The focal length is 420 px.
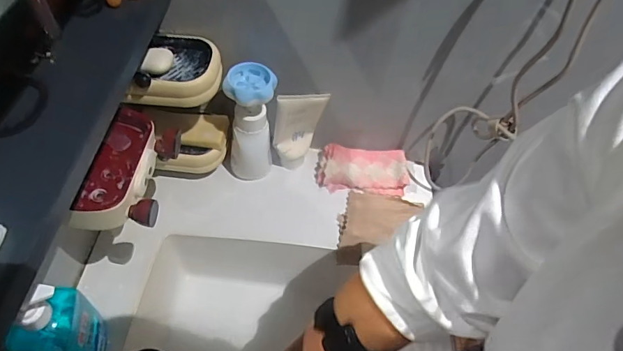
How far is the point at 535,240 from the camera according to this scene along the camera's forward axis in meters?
0.28

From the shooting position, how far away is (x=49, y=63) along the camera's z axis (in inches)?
14.25

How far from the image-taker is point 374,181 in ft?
2.27

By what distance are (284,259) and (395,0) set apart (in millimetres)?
395

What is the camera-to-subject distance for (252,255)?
2.122 feet

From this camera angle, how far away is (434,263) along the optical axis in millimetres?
329

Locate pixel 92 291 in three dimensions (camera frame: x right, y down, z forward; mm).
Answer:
(-292, 154, 546)

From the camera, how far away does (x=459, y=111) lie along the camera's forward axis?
2.123ft

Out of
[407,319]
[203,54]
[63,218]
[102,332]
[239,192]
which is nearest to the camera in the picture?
[407,319]

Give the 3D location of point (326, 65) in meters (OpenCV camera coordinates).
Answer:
(0.019, -0.156, 0.602)

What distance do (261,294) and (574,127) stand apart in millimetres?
536

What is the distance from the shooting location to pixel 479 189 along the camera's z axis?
359mm

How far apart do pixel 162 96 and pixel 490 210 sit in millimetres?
409

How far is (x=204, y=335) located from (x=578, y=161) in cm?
55.9

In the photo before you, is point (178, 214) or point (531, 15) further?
point (178, 214)

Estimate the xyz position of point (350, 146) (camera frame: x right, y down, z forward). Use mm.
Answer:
(65, -48, 727)

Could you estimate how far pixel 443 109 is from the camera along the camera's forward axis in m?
0.65

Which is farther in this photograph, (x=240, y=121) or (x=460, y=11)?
(x=240, y=121)

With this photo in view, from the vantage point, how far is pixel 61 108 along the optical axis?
0.42 metres

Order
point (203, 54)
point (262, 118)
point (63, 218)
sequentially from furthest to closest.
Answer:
point (262, 118) > point (203, 54) > point (63, 218)

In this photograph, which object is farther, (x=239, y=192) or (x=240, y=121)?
(x=239, y=192)

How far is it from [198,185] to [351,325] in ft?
1.26

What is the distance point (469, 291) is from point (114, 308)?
1.461ft
